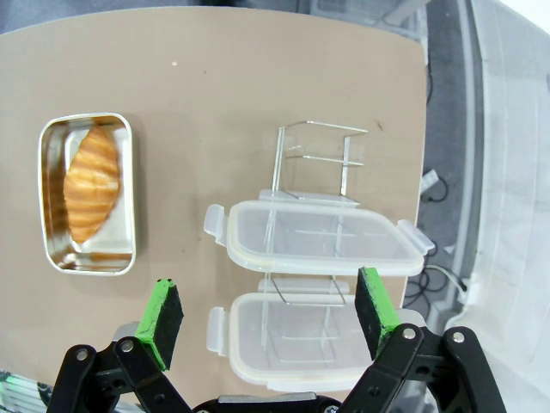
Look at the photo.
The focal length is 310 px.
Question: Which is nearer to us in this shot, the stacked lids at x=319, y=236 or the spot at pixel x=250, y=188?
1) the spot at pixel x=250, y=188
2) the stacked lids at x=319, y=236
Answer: 2

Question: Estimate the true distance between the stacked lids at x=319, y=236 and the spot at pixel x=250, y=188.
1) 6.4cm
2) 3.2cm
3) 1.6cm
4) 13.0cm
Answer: 4

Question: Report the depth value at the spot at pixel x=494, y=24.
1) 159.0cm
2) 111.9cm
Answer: 2

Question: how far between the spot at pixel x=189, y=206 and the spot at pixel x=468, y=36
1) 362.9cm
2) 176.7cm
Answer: 2

